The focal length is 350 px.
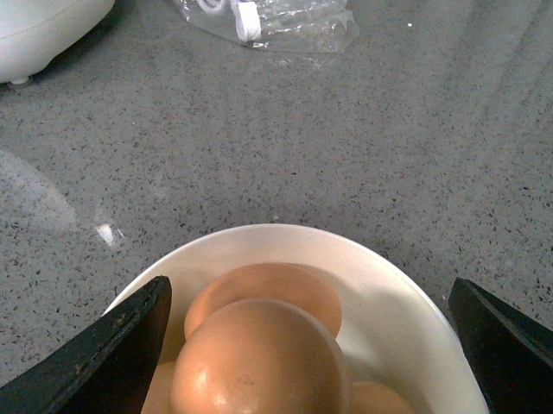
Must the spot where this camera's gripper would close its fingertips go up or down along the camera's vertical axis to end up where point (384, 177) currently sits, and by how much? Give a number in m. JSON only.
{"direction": "up", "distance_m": 0.043}

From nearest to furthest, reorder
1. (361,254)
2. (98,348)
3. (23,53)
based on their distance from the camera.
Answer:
(98,348), (361,254), (23,53)

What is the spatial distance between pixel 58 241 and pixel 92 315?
0.051 m

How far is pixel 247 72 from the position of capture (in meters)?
0.286

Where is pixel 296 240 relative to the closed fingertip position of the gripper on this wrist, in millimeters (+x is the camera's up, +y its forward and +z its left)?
(12, 25, 1)

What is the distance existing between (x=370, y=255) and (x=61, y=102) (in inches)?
10.29

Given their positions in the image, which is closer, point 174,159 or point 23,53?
point 174,159

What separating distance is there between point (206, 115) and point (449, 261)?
7.24 inches

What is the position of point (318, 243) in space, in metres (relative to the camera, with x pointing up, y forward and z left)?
(-0.012, 0.124, -0.015)

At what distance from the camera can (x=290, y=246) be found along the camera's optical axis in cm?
12.5

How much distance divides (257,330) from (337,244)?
0.154 ft

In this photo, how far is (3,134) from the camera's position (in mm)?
237

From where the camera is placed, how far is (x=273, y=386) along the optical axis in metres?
0.077

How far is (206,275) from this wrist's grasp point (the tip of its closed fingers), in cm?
4.0

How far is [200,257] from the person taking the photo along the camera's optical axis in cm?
12.2

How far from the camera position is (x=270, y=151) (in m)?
0.225

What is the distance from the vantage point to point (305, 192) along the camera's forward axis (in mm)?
202

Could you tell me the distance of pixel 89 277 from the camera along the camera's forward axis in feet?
0.551

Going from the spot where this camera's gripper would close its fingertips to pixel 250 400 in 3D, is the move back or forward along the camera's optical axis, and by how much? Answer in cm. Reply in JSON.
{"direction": "back", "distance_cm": 2.5}

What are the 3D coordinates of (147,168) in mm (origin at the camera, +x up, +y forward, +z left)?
(27, 215, 81)

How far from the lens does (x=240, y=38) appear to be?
309 millimetres

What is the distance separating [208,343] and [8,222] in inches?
6.64

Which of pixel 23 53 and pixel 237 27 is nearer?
pixel 23 53

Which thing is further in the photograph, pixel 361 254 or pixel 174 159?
pixel 174 159

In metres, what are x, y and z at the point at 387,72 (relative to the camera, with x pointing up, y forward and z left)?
(0.117, 0.286, -0.092)

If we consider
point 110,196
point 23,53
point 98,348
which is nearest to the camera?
point 98,348

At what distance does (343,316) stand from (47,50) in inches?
11.36
